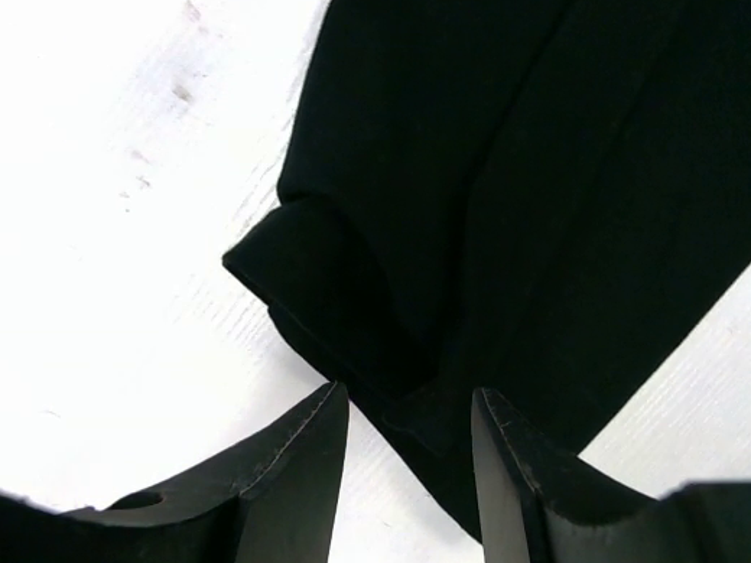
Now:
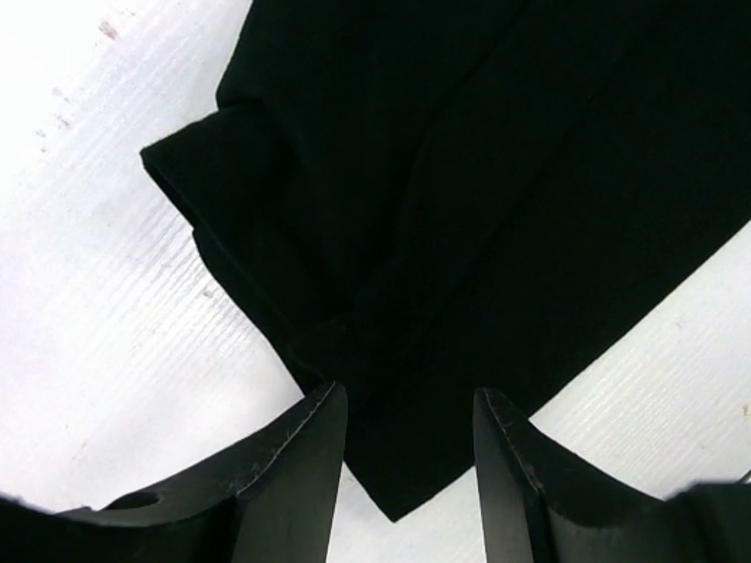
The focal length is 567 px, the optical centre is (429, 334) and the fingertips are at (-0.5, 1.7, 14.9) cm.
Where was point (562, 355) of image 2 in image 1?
[623, 370]
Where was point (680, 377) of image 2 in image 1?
[735, 378]
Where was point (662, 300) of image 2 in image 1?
[714, 309]
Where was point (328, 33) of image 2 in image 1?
[379, 116]
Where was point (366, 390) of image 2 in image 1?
[449, 439]
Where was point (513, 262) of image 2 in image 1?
[571, 290]
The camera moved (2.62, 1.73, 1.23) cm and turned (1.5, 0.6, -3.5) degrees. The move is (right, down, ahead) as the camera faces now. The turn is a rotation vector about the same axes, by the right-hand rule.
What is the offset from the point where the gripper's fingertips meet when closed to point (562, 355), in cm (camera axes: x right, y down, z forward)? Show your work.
Same point in image 1: (623, 370)
Lens distortion: small
Corrected for the turn = (623, 370) rotated by (-1.5, -0.6, 3.5) degrees = (614, 396)
Shift in x = 614 - 562 = 52 px
Pixels from centre = 614 - 429 = 185 px
Depth = (focal length * move right - pixels from centre * move ahead) / shift = (567 * 2.62 - 185 * 1.23) / 52 = (1485.54 - 227.55) / 52 = 1257.99 / 52 = 24.2 cm
Right of the camera = (x - centre x) * depth / focal length = (562 - 429) * 24.2 / 567 = 5.7 cm
Down from the camera = (y - centre y) * depth / focal length = (355 - 334) * 24.2 / 567 = 0.9 cm
Offset = (right, down, depth) - fingertips = (5.7, 0.9, 24.2) - (-0.5, 1.7, 14.9) = (6.2, -0.8, 9.3) cm
Between the fingers? no
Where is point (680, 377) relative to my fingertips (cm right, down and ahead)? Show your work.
Same point in image 1: (735, 378)
Lens distortion: small
Corrected for the turn = (735, 378) rotated by (-1.5, -0.6, 3.5) degrees = (725, 411)
Shift in x = 725 - 680 = 45 px
Pixels from centre = 725 - 429 = 296 px
Depth = (focal length * move right - pixels from centre * move ahead) / shift = (567 * 2.62 - 296 * 1.23) / 45 = (1485.54 - 364.08) / 45 = 1121.46 / 45 = 24.9 cm
Right of the camera = (x - centre x) * depth / focal length = (680 - 429) * 24.9 / 567 = 11.0 cm
Down from the camera = (y - centre y) * depth / focal length = (377 - 334) * 24.9 / 567 = 1.9 cm
Offset = (right, down, depth) - fingertips = (11.0, 1.9, 24.9) - (-0.5, 1.7, 14.9) = (11.5, 0.2, 10.0) cm
Between the fingers? no
